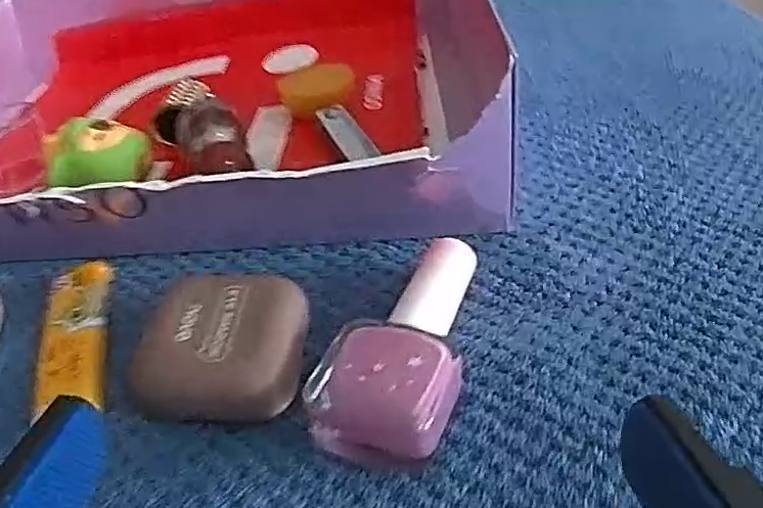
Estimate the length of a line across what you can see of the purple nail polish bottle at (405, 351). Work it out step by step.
Real size ≈ 3.3 cm
Endpoints: (347, 326), (461, 375)
Apparent size = √((461 - 347)² + (375 - 326)²) = 124 px
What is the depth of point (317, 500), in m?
0.144
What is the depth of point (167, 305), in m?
0.182
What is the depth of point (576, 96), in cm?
29.7
